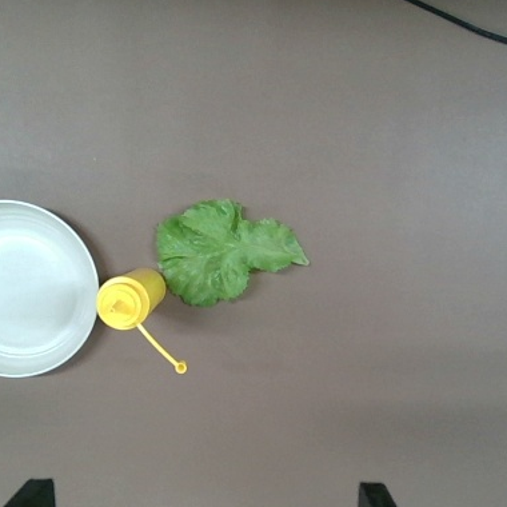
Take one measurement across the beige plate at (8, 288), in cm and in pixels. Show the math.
Real size ~ 19.9 cm
Edges: (8, 200), (8, 376)
Apparent size = 376 - 200 = 176 px
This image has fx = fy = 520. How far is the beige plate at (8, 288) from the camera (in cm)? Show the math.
Depth = focal length * real size / apparent size = 520 * 19.9 / 176 = 58.8 cm
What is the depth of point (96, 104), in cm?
56.5
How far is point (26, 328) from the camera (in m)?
0.598
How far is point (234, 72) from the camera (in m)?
0.564
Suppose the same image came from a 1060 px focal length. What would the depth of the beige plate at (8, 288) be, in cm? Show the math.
Depth = focal length * real size / apparent size = 1060 * 19.9 / 176 = 119.9 cm
